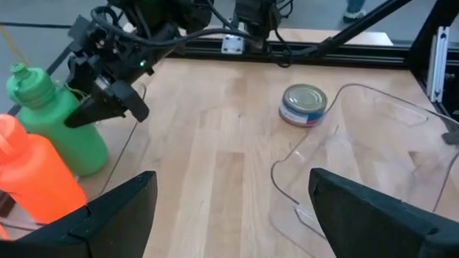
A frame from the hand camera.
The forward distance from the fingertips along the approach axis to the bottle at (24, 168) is 167 mm.
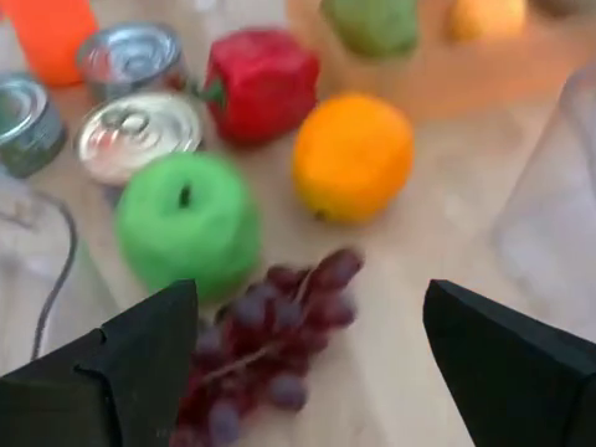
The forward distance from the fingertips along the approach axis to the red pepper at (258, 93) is 187 mm.
